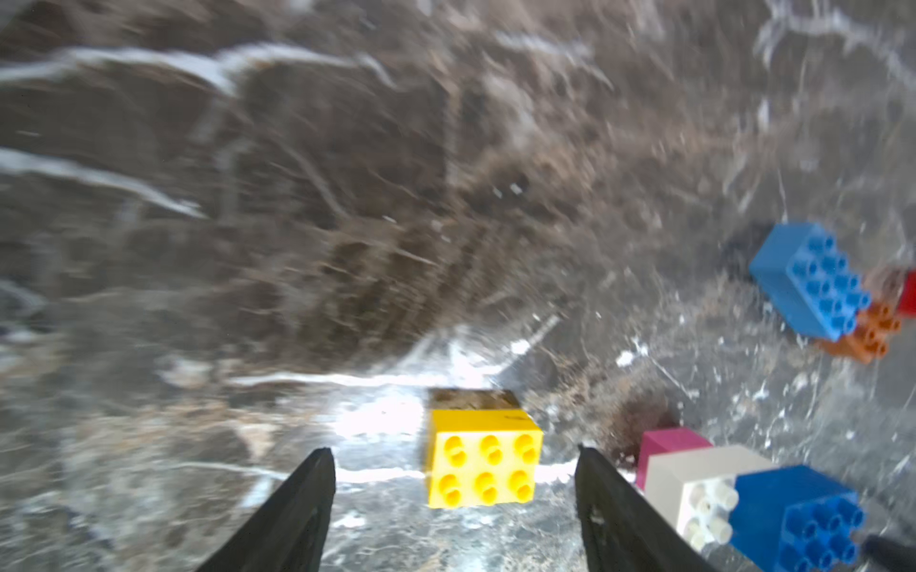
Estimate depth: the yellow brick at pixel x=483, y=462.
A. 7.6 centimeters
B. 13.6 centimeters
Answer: B. 13.6 centimeters
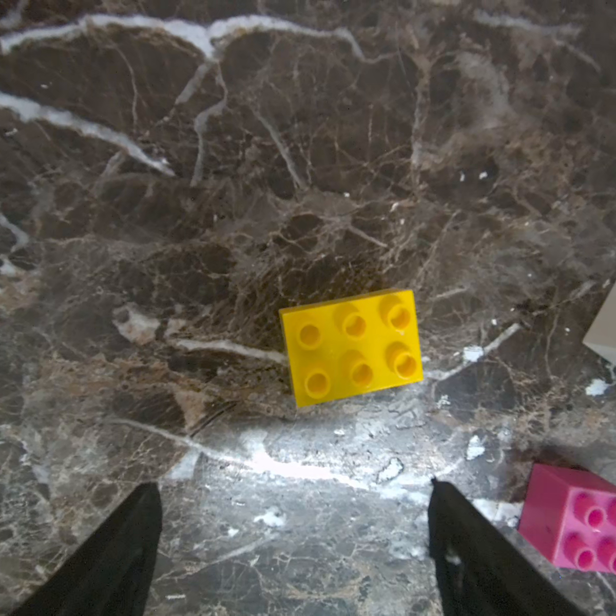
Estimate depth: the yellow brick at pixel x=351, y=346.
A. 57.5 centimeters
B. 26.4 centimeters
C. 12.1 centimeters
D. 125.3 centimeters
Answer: C. 12.1 centimeters
